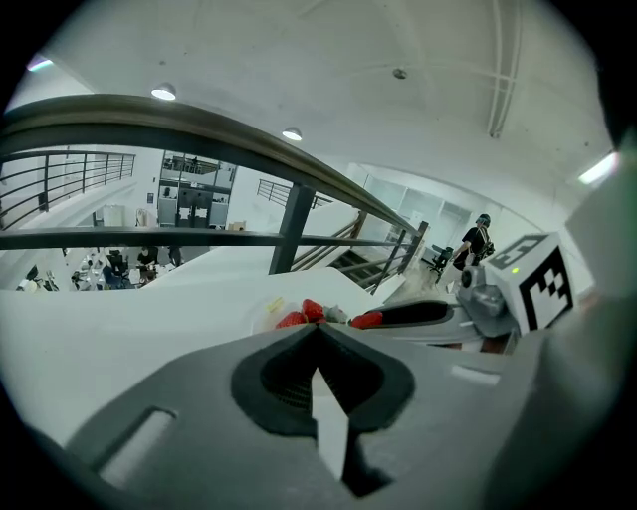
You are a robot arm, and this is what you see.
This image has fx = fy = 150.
point column 293, row 292 z distance from camera:
0.27 m
point column 404, row 130 z distance from camera:
2.65 m
point column 202, row 214 z distance from camera:
6.40 m
